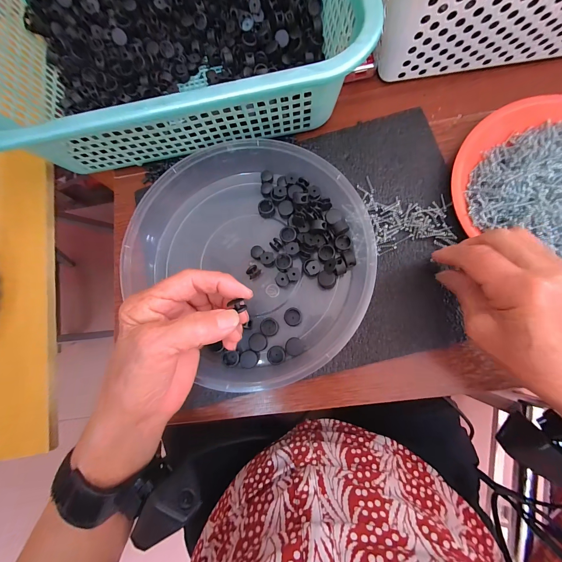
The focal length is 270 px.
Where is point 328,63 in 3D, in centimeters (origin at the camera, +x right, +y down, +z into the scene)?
(3.7, -17.1, 21.2)

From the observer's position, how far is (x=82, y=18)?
0.328 metres

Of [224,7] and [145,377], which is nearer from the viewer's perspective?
[145,377]

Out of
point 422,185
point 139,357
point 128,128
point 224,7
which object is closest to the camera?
point 139,357

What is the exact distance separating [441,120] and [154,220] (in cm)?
33.3

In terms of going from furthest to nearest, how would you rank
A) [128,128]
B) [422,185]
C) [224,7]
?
1. [224,7]
2. [422,185]
3. [128,128]

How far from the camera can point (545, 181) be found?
9.59 inches

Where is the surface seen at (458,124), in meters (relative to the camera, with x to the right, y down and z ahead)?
(0.197, -0.173, 0.299)

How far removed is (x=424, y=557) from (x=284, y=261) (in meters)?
0.256

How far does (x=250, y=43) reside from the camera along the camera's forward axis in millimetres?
307

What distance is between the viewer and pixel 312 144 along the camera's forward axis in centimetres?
30.2

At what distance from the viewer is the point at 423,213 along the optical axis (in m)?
0.273

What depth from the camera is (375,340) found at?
0.846 ft

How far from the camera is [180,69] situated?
33.0 cm

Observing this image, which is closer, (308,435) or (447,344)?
(447,344)

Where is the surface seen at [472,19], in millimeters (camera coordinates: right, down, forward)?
(173, -238, 245)

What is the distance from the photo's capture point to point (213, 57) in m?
0.329

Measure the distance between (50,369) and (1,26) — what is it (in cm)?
38.0

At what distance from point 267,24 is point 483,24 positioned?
8.57 inches

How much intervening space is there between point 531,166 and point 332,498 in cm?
36.1

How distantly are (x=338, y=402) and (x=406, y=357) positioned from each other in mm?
81

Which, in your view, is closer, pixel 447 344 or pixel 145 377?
pixel 145 377

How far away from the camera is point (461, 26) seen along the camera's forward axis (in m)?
0.251
